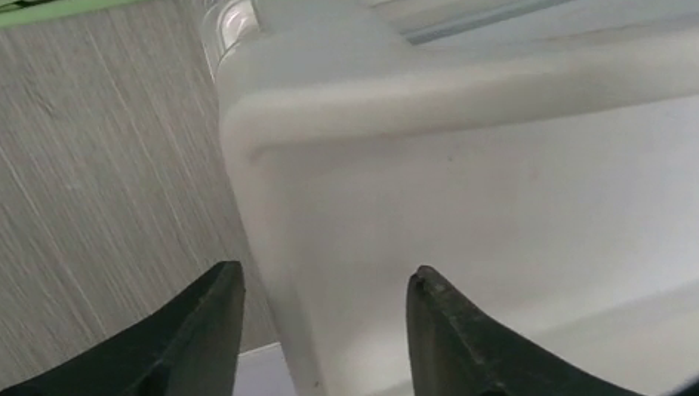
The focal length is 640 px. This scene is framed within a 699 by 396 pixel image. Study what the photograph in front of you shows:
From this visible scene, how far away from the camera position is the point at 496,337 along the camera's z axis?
3.84 inches

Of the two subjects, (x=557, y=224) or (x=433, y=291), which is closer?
(x=433, y=291)

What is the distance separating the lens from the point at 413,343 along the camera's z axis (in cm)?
13.5

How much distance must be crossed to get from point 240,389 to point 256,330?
0.042 m

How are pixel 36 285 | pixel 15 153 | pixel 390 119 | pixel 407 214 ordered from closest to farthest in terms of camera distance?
1. pixel 390 119
2. pixel 407 214
3. pixel 15 153
4. pixel 36 285

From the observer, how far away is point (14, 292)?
1.200 feet

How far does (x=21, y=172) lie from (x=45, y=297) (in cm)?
8.0

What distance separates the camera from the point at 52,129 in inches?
12.89

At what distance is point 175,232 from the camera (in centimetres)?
36.6

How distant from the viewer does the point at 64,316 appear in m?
0.379

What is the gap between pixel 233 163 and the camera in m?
0.112

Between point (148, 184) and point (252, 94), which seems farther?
point (148, 184)

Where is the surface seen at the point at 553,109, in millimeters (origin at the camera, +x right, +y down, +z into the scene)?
(30, -13, 96)

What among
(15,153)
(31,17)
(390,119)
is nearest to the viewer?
(390,119)

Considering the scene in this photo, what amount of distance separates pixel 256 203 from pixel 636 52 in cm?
6.6

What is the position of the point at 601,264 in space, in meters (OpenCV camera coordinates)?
(0.065, 0.017, 0.165)

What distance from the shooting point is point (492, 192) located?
15.2cm

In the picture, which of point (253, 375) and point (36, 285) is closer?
point (36, 285)

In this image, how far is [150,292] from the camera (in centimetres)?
38.2

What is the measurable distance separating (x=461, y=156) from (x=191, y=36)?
0.214 metres

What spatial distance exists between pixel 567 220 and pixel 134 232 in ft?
0.886

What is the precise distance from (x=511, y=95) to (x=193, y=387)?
6.5 cm

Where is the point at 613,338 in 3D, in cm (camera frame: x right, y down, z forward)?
(7.0, 3.7, 17.1)
